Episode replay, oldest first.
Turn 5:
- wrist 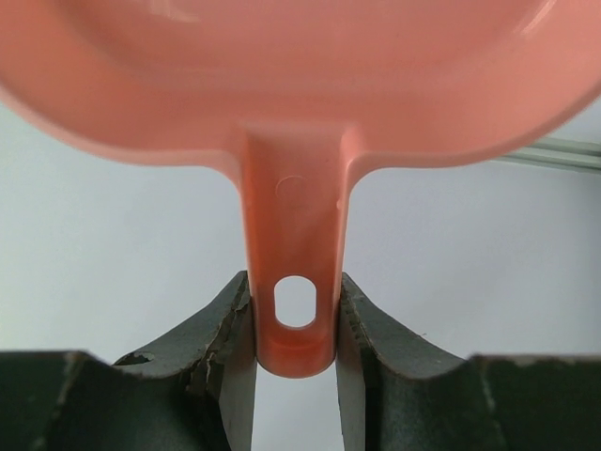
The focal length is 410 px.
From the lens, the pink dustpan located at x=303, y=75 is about 4.4 in away.
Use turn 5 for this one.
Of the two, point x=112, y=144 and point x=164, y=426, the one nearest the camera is point x=164, y=426.
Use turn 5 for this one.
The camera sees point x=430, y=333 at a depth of 19.1 in.
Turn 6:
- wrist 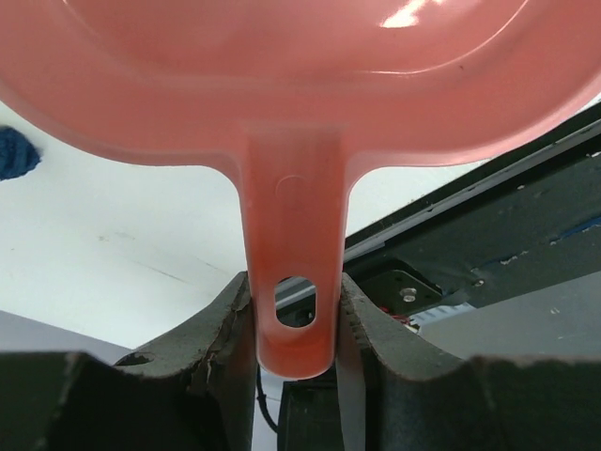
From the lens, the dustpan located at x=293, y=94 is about 4.3 in away.
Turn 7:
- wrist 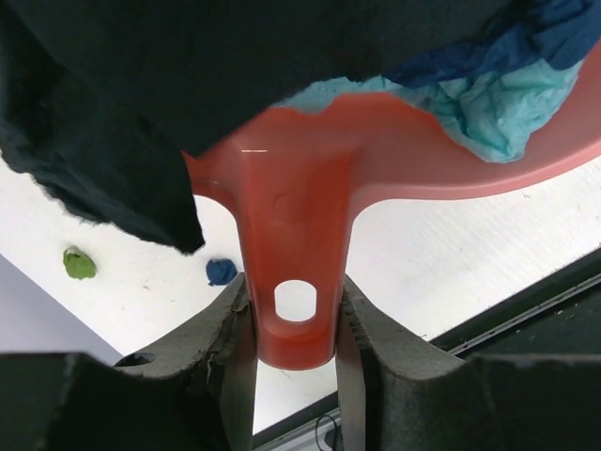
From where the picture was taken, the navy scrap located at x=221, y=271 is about 17.2 in away.
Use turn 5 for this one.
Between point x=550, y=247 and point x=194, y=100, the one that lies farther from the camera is point x=550, y=247.
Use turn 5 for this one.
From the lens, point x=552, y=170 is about 22.0 in away.
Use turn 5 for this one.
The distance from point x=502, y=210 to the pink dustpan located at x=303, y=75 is 19.9 in.
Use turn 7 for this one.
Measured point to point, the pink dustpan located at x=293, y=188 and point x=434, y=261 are 11.8 in apart.
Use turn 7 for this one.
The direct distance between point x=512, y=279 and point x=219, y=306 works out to 12.6 in.
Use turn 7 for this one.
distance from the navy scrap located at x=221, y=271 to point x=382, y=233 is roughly 7.0 in
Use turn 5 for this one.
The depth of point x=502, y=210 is 21.3 in.
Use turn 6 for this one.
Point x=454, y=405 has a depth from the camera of 1.4 in.
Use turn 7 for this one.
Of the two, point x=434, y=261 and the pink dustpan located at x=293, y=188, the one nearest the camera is the pink dustpan located at x=293, y=188.
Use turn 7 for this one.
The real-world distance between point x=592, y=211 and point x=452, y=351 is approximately 7.4 in.
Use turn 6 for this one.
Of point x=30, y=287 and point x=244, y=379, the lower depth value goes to point x=244, y=379.
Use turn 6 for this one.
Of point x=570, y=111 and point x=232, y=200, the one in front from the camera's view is point x=570, y=111.
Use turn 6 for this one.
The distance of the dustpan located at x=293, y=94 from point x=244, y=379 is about 2.9 in.
